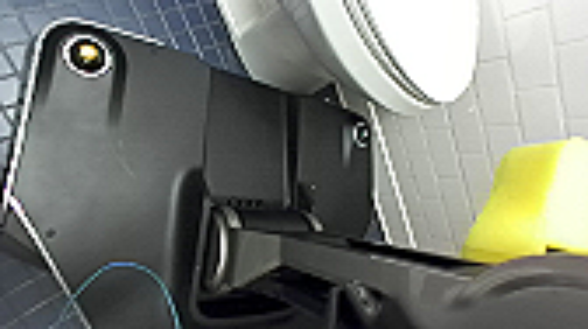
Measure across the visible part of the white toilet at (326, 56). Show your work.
True size ≈ 54.5 cm
Edge pixels: (243, 56), (474, 56)
Apparent size = 474 − 243 = 231 px
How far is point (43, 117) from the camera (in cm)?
38.4
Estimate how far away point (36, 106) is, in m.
0.382
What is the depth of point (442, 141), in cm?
88.7
